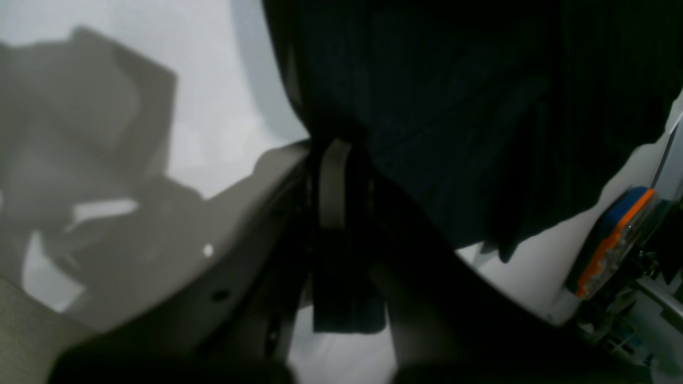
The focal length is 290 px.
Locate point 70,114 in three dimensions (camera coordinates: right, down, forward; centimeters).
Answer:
(-7.7, -2.2, 8.2)

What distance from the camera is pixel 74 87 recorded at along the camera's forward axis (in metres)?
0.08

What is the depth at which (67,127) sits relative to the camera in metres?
0.08

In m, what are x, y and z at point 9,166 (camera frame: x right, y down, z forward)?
(-0.093, -0.007, 0.080)

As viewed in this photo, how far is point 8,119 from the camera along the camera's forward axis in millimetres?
76

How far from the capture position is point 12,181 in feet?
0.27

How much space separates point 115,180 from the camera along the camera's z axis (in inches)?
3.74

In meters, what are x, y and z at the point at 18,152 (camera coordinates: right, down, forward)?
(-0.090, -0.011, 0.080)

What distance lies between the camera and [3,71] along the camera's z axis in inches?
2.81

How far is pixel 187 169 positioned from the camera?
104 mm

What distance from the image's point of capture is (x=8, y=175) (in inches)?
3.20

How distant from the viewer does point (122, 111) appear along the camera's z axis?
87mm
